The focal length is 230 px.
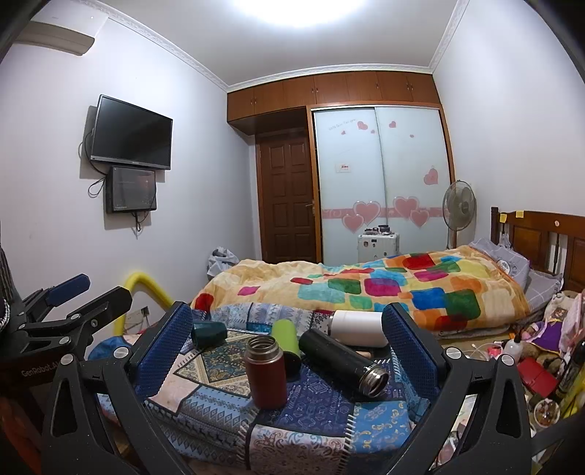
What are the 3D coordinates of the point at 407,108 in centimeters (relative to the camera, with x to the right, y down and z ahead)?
(130.8, -144.7, 187.9)

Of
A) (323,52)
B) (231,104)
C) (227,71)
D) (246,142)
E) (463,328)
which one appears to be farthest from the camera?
(246,142)

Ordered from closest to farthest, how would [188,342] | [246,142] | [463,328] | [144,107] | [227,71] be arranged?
[188,342] → [463,328] → [144,107] → [227,71] → [246,142]

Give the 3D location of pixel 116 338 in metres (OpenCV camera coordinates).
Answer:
(-0.555, 0.317, 0.535)

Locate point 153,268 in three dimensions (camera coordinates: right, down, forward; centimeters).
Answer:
(-97.5, 19.4, 144.4)

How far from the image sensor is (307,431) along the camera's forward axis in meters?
0.242

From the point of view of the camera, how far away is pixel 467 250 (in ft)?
3.414

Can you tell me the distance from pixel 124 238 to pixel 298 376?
138.3 cm

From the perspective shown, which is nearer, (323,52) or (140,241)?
(140,241)

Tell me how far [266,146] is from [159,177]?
1.892 meters

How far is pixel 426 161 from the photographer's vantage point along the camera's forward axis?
1924 mm

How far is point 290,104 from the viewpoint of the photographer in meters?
2.222

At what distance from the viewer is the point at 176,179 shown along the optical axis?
1695 millimetres

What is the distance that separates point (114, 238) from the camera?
112.0cm

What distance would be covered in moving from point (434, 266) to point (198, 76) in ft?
8.788

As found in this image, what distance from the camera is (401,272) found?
1027 mm

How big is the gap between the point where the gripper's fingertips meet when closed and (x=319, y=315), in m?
0.666

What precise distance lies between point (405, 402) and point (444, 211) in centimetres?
171.3

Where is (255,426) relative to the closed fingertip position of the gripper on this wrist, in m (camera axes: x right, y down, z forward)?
(-0.047, 0.242, 0.126)

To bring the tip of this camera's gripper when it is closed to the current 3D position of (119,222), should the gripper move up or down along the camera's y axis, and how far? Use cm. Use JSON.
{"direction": "up", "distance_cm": 16.4}

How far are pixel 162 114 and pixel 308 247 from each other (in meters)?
2.358

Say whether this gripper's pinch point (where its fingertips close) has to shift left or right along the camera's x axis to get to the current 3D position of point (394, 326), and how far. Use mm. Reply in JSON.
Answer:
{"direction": "right", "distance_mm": 54}

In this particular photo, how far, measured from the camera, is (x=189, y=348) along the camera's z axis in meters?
0.491

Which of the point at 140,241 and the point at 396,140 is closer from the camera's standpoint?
the point at 140,241

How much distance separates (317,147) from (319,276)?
1.637 meters

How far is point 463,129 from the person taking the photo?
1427 millimetres

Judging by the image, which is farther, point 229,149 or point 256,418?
point 229,149
